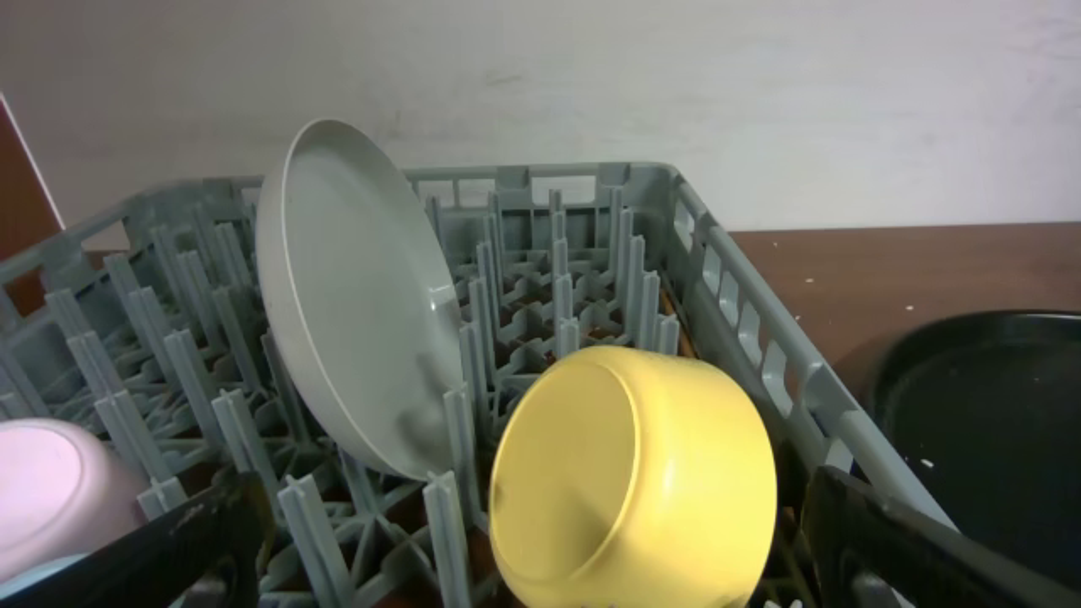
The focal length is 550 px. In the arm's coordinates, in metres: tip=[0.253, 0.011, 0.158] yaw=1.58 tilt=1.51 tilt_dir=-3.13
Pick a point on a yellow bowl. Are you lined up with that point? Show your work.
Yellow bowl: at (632, 504)
Going straight down, the gripper lands: below the image
Offset right in the image ≈ 0.027 m
Offset up in the image ≈ 0.050 m
Image right, in the arm's axes = (cos(yaw), sin(yaw)) = (cos(1.58), sin(1.58)) = (-0.009, 1.000)
Image up, in the arm's axes = (-sin(yaw), cos(yaw)) = (-1.000, -0.009)
Move = offset right · image right + offset up · image up = 0.027 · (-0.009, 1.000) + 0.050 · (-1.000, -0.009) = (-0.050, 0.027) m
New position = tip + move = (0.253, 0.011) + (-0.050, 0.027) = (0.203, 0.038) m
Distance to move = √((-0.050)² + 0.027²) = 0.057 m
Lined up (within 0.02 m)? 0.057 ≥ 0.02, so no
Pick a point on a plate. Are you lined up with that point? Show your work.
Plate: at (355, 276)
Going straight down, the gripper lands: below the image
Offset right in the image ≈ -0.100 m
Offset up in the image ≈ 0.197 m
Image right, in the arm's axes = (cos(yaw), sin(yaw)) = (cos(1.58), sin(1.58)) = (-0.009, 1.000)
Image up, in the arm's axes = (-sin(yaw), cos(yaw)) = (-1.000, -0.009)
Move = offset right · image right + offset up · image up = -0.100 · (-0.009, 1.000) + 0.197 · (-1.000, -0.009) = (-0.196, -0.102) m
New position = tip + move = (0.253, 0.011) + (-0.196, -0.102) = (0.057, -0.091) m
Distance to move = √((-0.196)² + (-0.102)²) = 0.221 m
Lined up (within 0.02 m)? 0.221 ≥ 0.02, so no
